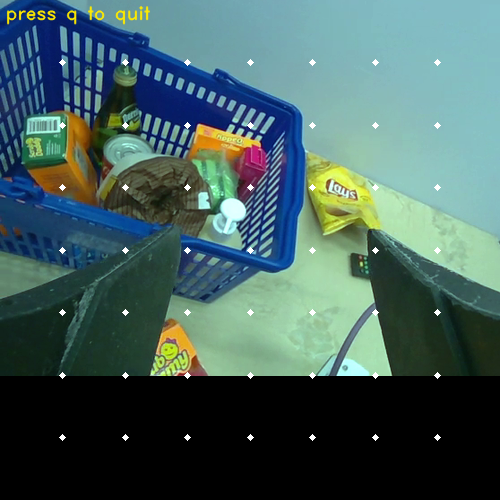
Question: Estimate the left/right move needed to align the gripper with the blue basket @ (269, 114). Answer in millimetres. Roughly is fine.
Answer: left by 26

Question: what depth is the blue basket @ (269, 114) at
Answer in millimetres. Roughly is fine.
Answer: 552

